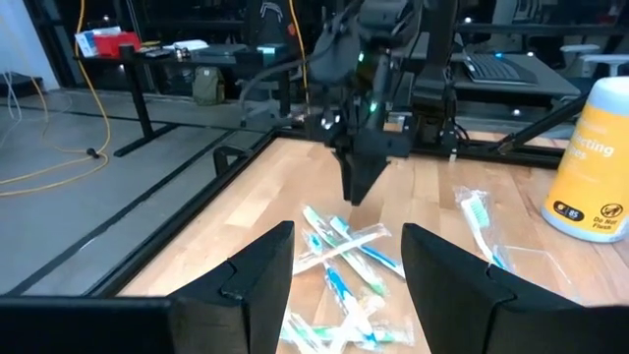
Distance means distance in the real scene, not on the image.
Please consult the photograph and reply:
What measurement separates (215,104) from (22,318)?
3.95 m

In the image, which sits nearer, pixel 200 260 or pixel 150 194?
pixel 200 260

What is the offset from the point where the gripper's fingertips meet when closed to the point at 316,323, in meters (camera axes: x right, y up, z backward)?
(-0.011, -0.141, -0.245)

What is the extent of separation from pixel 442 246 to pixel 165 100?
4.46 metres

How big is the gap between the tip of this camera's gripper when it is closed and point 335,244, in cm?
36.1

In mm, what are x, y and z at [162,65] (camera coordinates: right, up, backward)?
(-1082, 802, -2207)

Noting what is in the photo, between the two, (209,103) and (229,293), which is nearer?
(229,293)

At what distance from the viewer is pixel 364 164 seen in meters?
0.42

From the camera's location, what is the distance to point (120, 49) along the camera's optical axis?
226.1 cm

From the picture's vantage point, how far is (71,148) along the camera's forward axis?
2798mm

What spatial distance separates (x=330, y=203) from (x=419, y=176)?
0.20m

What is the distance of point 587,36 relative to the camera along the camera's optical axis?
2884 mm

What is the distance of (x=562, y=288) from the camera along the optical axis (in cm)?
39.5

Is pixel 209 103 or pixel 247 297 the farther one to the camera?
pixel 209 103

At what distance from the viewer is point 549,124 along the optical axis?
60.6 cm

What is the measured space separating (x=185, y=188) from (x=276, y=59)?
1086 mm

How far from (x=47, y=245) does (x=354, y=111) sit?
207.7 cm

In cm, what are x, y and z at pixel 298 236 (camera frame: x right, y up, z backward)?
(-2.9, -8.5, -48.2)

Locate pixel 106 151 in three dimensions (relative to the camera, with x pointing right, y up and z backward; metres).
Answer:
(-1.839, 0.247, -2.751)

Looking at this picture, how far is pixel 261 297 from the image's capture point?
68 mm

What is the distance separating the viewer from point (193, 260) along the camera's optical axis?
43.9 cm

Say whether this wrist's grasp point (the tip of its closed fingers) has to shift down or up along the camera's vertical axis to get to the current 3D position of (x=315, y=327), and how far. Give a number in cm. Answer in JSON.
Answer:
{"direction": "down", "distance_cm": 14.3}

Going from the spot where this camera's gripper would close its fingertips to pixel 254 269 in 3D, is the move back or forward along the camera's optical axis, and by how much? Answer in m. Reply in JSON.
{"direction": "back", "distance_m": 0.040}

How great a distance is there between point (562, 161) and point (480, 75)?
64.0cm

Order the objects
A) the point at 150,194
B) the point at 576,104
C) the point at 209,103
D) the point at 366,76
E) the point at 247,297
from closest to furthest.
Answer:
1. the point at 247,297
2. the point at 366,76
3. the point at 576,104
4. the point at 150,194
5. the point at 209,103

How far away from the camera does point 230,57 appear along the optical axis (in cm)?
210.4

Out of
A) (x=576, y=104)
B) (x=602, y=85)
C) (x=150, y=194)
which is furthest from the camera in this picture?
(x=150, y=194)
